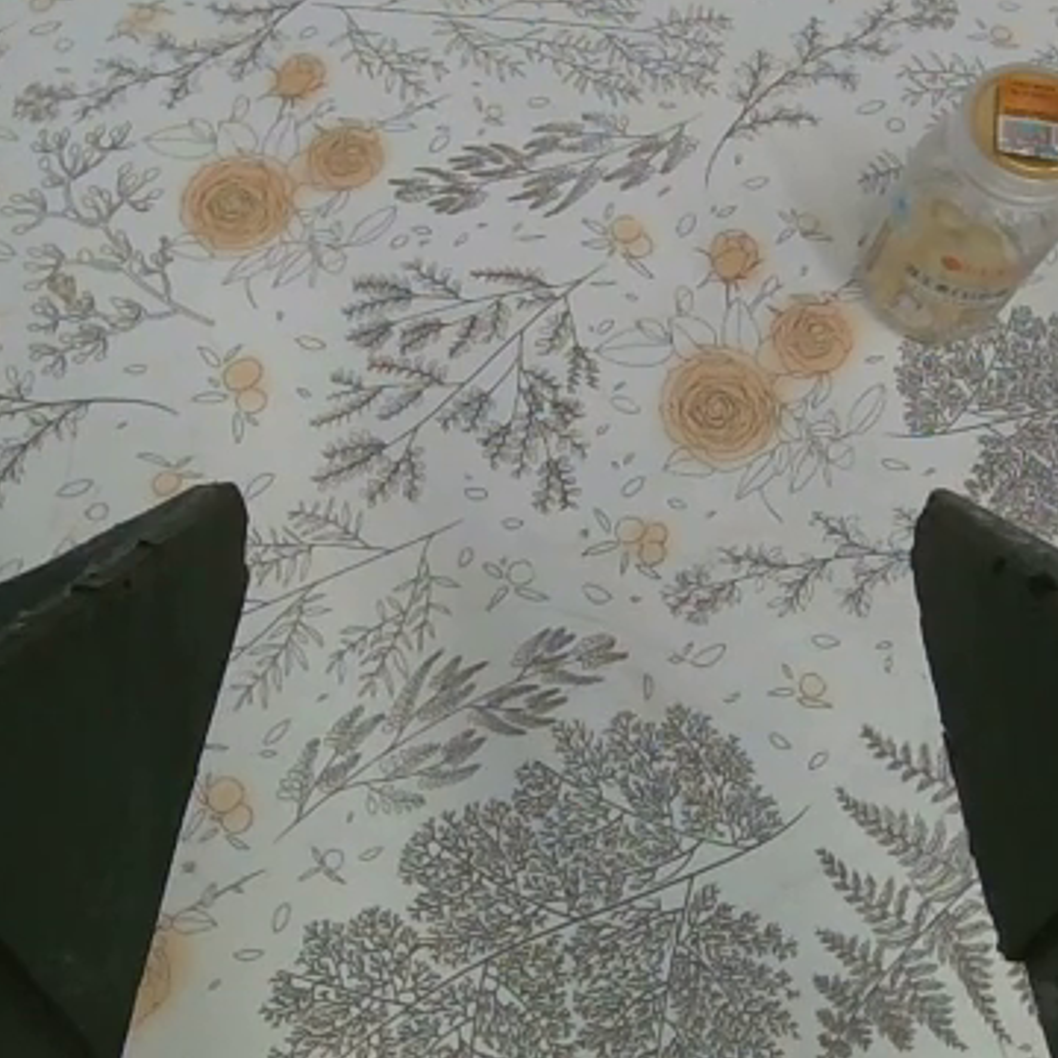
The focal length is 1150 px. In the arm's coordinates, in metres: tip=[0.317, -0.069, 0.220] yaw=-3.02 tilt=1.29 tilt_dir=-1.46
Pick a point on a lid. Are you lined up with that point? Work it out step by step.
Lid: at (1035, 127)
Going straight down, the gripper lands at: (566, 719)
Gap right in the image ≈ 0.125 m
Gap up in the image ≈ 0.143 m
Image right, in the arm's axes = (cos(yaw), sin(yaw)) = (cos(-3.02), sin(-3.02)) = (-0.993, -0.121)
Image up, in the arm's axes = (-sin(yaw), cos(yaw)) = (0.121, -0.993)
Move = gap right × image right + gap up × image up = 0.125 × (-0.993, -0.121) + 0.143 × (0.121, -0.993) = (-0.107, -0.157) m
Goal = tip + move = (0.317, -0.069) + (-0.107, -0.157) = (0.210, -0.226) m
Distance to move = √((-0.107)² + (-0.157)²) = 0.190 m
Lined up (within 0.02 m)? 0.190 ≥ 0.02, so no
